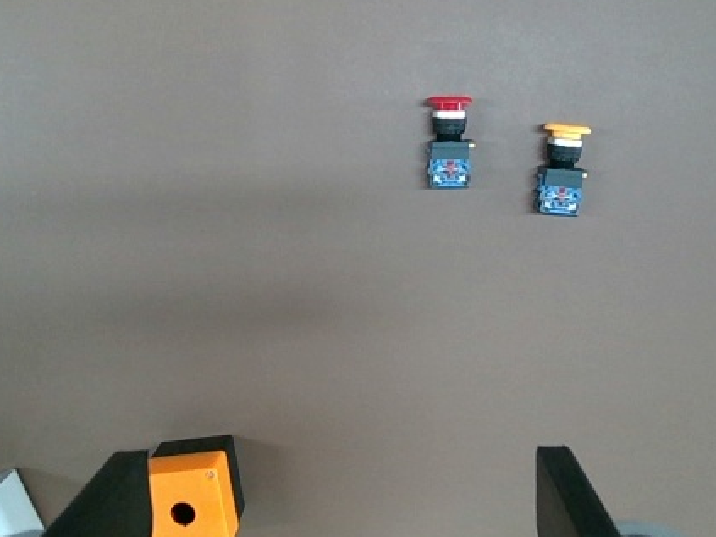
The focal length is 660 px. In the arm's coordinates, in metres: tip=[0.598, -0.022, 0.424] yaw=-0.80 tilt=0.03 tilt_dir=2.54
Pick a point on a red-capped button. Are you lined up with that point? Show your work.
Red-capped button: pixel (451, 143)
Where the gripper would land: (383, 229)
Offset right in the picture: about 0.058 m
Offset up in the picture: about 0.077 m
Picture right, in the arm's axes = (cos(yaw), sin(yaw)) = (cos(-0.80), sin(-0.80)) = (0.697, -0.717)
Picture up, in the arm's axes = (-sin(yaw), cos(yaw)) = (0.717, 0.697)
Move = offset right * picture right + offset up * picture up = 0.058 * (0.697, -0.717) + 0.077 * (0.717, 0.697) = (0.096, 0.012) m
Goal = tip + move = (0.598, -0.022) + (0.096, 0.012) = (0.694, -0.010) m
Distance to move = sqrt(0.096^2 + 0.012^2) = 0.097 m
Lined up (within 0.02 m)? 0.097 >= 0.02, so no
